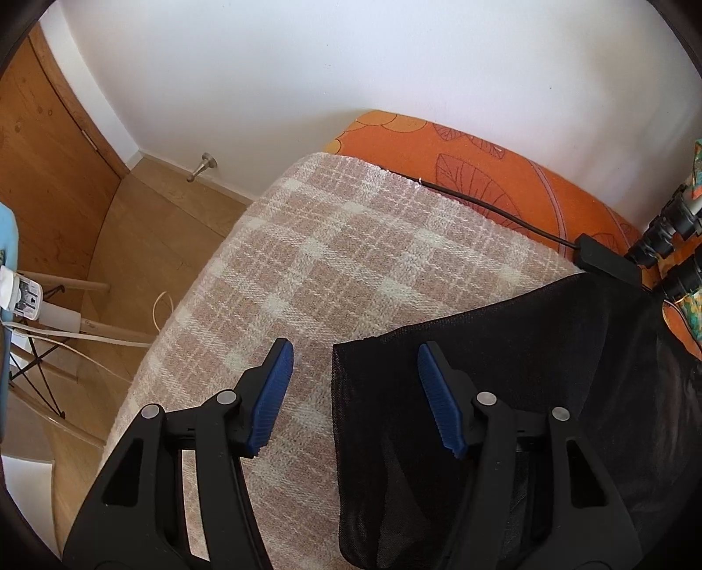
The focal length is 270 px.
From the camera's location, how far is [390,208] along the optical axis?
4.92 inches

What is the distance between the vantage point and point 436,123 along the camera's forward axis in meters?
0.16

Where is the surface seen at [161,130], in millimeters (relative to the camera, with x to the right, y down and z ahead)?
(-475, -364, 471)

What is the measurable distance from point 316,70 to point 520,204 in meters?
0.19

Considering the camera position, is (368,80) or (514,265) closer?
(514,265)

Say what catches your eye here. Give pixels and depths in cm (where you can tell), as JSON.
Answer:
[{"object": "orange patterned cover", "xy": [483, 176], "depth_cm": 13.5}, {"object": "wooden floor", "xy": [154, 246], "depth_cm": 63.9}, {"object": "black adapter", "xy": [608, 261]}]

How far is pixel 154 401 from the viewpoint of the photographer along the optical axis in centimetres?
9.6

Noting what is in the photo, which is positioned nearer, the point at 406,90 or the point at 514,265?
the point at 514,265

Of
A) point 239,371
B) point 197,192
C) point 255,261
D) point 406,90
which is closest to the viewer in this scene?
point 239,371

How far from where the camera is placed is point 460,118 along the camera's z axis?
0.500 ft

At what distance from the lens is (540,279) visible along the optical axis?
0.337ft

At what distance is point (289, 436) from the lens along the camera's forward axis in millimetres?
88

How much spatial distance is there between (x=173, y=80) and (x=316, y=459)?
502 mm

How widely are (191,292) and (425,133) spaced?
172 millimetres

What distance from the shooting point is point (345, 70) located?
16.5cm

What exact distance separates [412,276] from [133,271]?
2.816 feet

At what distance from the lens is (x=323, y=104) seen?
0.21 metres

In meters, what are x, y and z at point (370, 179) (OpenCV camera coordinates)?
(0.009, -0.051, 0.135)
